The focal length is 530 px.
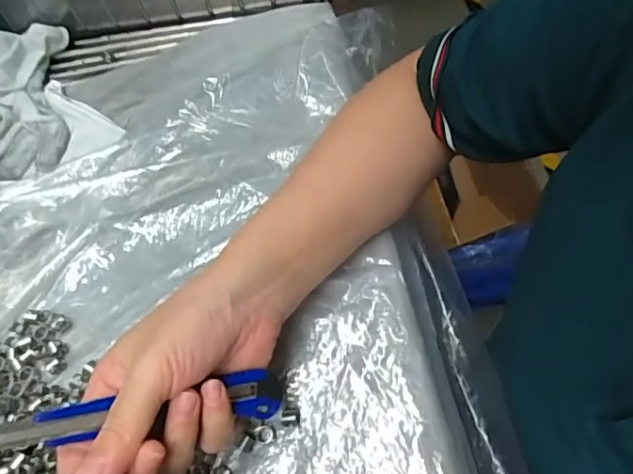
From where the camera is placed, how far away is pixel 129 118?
44.6 centimetres

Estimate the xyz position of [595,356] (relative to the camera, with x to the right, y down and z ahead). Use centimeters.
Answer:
(13.2, 5.6, 23.9)

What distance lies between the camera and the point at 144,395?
244 mm

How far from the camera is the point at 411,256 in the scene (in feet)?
1.238

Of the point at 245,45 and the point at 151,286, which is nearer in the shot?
the point at 151,286

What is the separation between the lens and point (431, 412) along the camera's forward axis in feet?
1.006

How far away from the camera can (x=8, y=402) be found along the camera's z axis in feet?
1.122

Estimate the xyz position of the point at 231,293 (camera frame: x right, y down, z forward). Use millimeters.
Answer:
(-42, 29, 275)

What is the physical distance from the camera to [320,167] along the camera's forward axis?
331 mm

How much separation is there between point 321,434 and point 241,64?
29.5 centimetres

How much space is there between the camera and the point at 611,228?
219 mm

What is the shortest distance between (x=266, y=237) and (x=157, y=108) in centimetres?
21.5

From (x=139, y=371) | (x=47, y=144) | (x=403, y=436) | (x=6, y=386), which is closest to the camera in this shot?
(x=139, y=371)

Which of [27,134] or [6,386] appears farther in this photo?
[27,134]

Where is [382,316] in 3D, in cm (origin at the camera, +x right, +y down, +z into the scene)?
(4.3, 5.1, 33.9)

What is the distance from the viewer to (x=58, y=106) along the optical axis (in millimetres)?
444

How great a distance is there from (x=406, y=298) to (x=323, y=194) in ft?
0.288

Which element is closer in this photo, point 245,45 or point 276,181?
point 276,181

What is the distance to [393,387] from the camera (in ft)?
1.044

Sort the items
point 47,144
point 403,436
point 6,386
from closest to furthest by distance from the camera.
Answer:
1. point 403,436
2. point 6,386
3. point 47,144

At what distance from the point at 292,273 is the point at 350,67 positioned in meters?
0.230

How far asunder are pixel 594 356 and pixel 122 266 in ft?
1.008

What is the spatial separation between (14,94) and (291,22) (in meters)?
0.230
